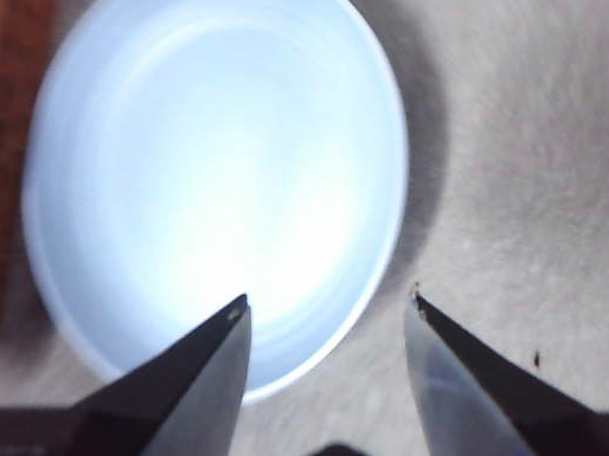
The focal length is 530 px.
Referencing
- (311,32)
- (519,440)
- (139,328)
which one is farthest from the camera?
(139,328)

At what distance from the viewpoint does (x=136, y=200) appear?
0.924 ft

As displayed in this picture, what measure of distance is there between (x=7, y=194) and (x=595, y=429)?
30.6 cm

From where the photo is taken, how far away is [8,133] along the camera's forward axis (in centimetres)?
28.5

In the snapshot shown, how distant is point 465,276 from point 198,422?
0.14 metres

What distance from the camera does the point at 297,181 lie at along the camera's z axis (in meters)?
0.24

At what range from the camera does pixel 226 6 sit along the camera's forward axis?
260 millimetres

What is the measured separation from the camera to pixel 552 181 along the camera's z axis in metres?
0.20

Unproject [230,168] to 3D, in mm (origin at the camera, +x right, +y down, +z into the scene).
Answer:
(-36, -29, 259)

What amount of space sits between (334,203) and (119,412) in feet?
0.55

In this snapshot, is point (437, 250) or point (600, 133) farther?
point (437, 250)

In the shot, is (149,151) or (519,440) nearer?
(519,440)

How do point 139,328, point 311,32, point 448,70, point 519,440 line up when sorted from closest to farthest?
1. point 519,440
2. point 448,70
3. point 311,32
4. point 139,328

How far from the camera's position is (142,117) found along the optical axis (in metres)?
0.28

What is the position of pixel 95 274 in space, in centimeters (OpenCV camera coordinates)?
(-10.5, 2.3, 27.7)

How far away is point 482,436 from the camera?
0.09 m

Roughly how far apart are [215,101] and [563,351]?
189 mm

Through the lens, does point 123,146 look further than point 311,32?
Yes

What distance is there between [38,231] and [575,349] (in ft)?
0.81

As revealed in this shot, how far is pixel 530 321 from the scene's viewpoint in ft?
0.66

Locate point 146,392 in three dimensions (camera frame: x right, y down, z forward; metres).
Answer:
(-0.025, 0.026, 0.086)

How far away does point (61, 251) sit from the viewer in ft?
0.90

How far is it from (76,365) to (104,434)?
26.7 centimetres
